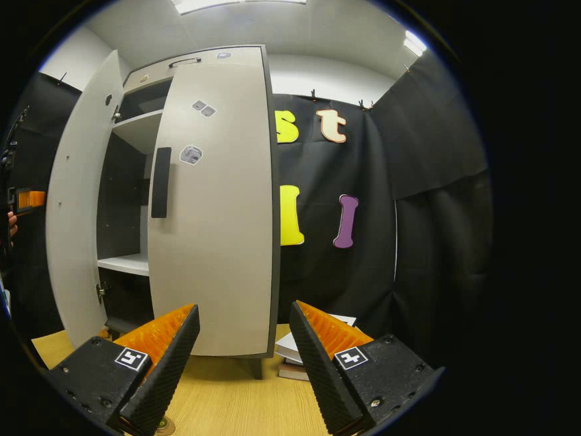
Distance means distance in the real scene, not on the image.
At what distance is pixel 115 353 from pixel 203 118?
0.420 metres

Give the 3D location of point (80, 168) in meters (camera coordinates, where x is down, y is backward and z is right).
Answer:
(-0.178, -0.270, -0.516)

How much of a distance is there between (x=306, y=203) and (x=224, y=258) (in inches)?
22.93

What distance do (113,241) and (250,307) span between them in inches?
20.31

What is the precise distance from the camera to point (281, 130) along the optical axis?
0.834 meters

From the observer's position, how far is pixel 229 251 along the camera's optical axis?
1.076ft

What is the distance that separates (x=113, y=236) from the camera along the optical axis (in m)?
0.450

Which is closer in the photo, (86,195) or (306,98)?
(86,195)

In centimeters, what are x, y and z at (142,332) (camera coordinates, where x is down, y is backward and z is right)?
(7.5, -7.2, -8.1)

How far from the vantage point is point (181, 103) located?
0.307 metres

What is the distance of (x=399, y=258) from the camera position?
3.036ft

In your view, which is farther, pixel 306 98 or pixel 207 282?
pixel 306 98

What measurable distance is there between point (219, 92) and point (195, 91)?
5.6 centimetres

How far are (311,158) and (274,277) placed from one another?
67.8 centimetres

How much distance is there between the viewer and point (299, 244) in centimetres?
84.8

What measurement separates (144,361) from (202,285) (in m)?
0.286

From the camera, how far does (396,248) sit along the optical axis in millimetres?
944

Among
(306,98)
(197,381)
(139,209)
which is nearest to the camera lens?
(197,381)

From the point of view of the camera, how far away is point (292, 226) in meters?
0.842

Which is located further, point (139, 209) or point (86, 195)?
point (139, 209)

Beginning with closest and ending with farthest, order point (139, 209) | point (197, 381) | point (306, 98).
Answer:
point (197, 381)
point (139, 209)
point (306, 98)

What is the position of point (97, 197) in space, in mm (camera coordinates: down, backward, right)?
(-89, -362, -534)

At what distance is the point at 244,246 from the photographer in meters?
0.337
